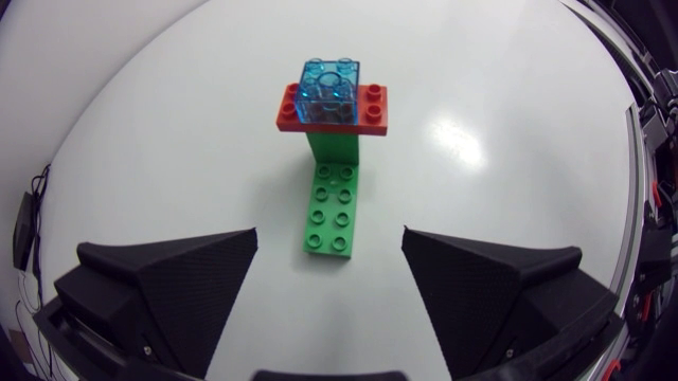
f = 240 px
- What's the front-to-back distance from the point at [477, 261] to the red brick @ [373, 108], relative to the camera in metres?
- About 0.073 m.
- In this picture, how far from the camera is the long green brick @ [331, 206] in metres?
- Looks like 0.160 m.
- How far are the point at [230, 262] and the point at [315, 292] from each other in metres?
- I get 0.093 m.
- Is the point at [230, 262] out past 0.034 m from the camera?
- yes
